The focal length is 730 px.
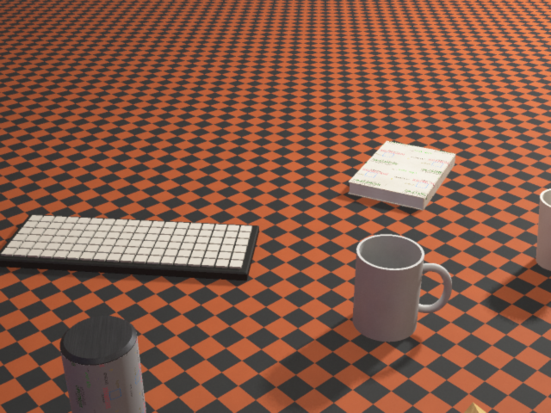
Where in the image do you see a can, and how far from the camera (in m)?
[102,366], 0.686 m

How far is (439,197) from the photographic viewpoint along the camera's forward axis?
3.932 feet

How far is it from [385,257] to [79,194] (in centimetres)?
56.2

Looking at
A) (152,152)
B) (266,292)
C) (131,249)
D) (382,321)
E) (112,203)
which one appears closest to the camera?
(382,321)

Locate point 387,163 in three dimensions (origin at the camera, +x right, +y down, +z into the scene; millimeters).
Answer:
(194, -74, 1260)

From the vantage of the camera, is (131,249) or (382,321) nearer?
(382,321)

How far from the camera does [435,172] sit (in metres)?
1.23

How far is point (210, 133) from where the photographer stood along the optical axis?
143.8 centimetres

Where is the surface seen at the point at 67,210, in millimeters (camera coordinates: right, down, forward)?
(-332, 6, 1166)

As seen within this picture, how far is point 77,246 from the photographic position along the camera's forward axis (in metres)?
1.04

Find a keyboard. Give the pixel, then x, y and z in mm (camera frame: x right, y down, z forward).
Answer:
(133, 247), at (-202, 58, 1034)

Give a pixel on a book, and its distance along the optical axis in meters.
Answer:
(402, 175), 1.221 meters

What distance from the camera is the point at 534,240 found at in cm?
107.8

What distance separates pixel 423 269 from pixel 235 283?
10.28 inches

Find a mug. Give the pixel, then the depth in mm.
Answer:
(392, 288), 838 mm

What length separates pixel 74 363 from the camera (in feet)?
2.25

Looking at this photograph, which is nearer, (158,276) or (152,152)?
(158,276)

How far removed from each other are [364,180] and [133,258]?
0.41 metres

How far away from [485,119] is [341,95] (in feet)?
1.05

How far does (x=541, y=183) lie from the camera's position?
124.0 centimetres

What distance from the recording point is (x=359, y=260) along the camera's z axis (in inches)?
33.52
